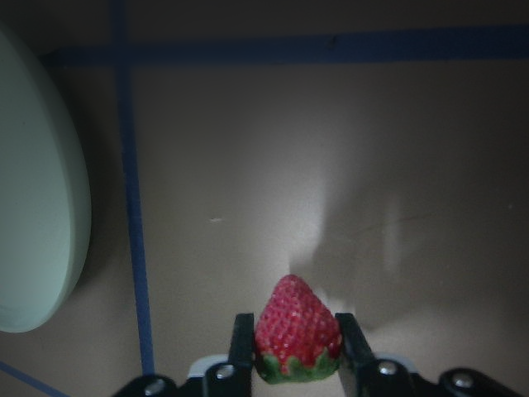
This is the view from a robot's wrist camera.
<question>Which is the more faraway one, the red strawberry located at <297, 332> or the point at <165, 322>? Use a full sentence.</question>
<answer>Ranking the red strawberry located at <297, 332> and the point at <165, 322> by depth, the farther comes out as the point at <165, 322>.</answer>
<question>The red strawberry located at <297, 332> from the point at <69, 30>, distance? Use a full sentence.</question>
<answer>The 3D distance between the red strawberry located at <297, 332> and the point at <69, 30> comes to 6.9 inches.</answer>
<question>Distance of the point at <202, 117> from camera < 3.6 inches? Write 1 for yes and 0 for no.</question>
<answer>0</answer>
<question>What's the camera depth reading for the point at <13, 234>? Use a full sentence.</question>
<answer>In camera coordinates, the point at <13, 234> has a depth of 9.5 inches.</answer>
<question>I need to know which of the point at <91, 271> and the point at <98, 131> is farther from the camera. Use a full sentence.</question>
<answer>Between the point at <91, 271> and the point at <98, 131>, the greater distance from the camera belongs to the point at <91, 271>.</answer>
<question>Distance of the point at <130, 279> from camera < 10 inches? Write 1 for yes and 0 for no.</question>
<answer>1</answer>
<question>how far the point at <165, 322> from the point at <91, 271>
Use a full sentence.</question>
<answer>The direct distance between the point at <165, 322> and the point at <91, 271> works out to 2.2 inches.</answer>
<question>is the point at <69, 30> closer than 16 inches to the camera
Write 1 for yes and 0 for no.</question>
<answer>1</answer>
